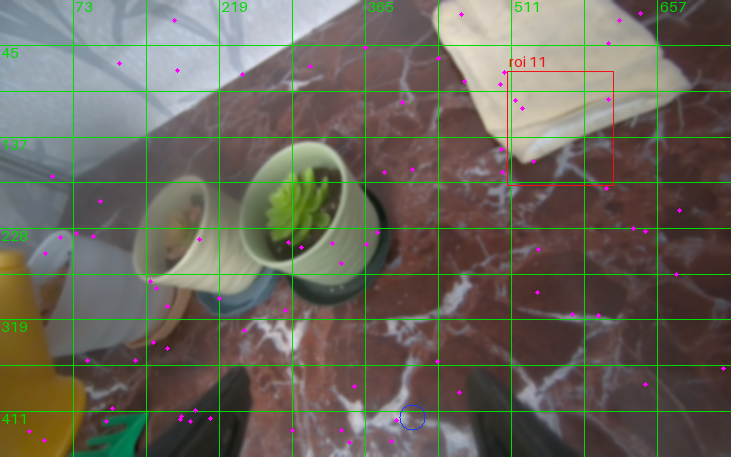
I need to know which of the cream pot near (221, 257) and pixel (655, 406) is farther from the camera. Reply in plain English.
The cream pot near (221, 257) sits farther back.
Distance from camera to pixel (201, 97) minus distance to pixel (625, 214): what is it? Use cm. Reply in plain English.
It's 35.2 cm farther away.
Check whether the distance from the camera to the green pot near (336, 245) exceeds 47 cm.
no
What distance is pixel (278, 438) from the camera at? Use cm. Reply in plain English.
About 24.7 cm from the camera.
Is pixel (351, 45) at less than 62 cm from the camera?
yes
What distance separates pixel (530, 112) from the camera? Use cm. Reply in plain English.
Roughly 24.3 cm.
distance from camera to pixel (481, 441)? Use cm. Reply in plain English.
It's roughly 8.6 cm from the lens.
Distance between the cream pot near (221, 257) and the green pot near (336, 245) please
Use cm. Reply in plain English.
About 13.1 cm, straight-line.
